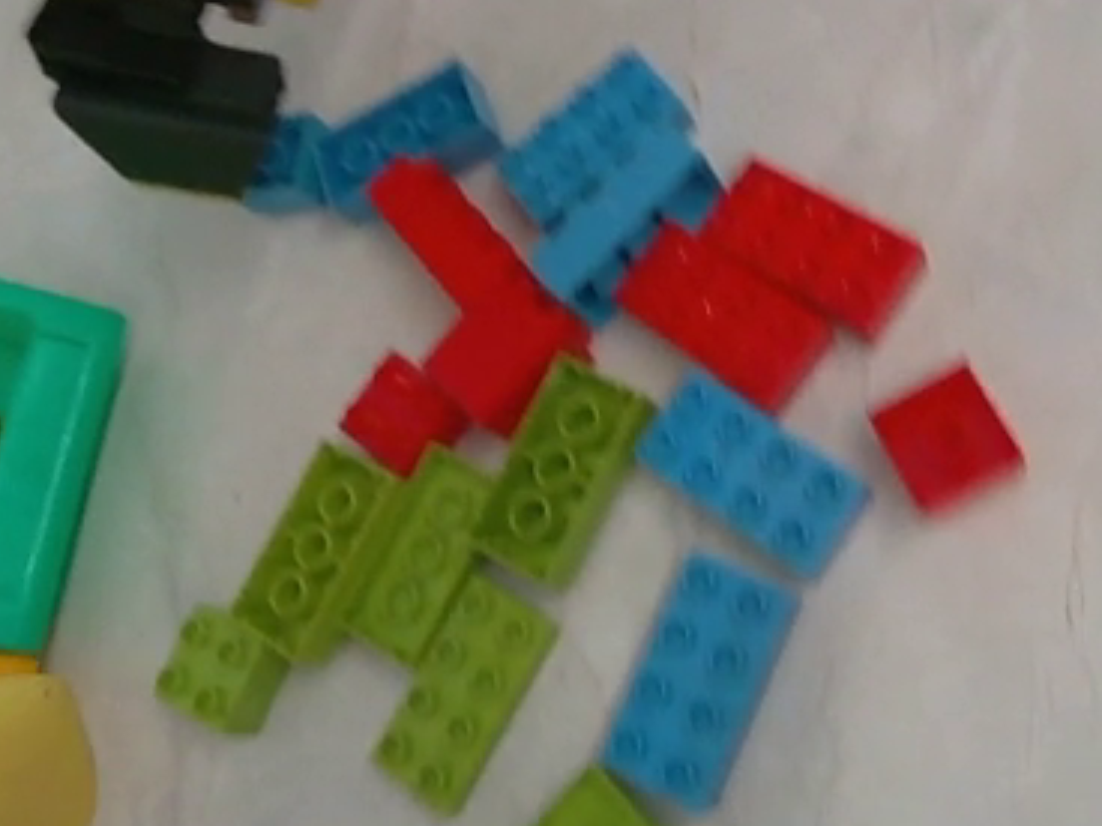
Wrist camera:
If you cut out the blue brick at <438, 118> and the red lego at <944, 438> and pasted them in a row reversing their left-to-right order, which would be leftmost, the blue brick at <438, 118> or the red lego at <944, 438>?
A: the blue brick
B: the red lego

B

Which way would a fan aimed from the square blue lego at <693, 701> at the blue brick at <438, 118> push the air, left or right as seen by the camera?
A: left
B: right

A

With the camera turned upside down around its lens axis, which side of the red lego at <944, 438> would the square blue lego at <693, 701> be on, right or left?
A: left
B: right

B

